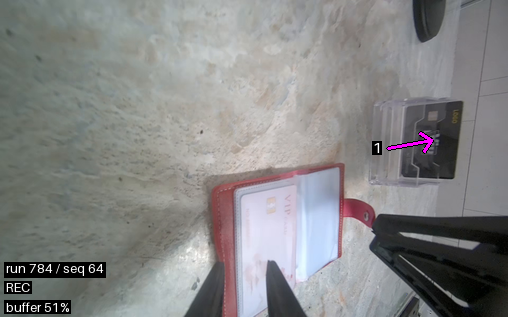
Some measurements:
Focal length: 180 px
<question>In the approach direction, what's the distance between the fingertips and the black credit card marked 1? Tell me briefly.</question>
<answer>Something like 15.7 centimetres.</answer>
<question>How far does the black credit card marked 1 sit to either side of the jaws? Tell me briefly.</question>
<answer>Maybe 24.5 centimetres right.</answer>
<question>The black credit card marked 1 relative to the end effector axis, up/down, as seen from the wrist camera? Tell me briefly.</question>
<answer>Move 1.4 centimetres up.</answer>
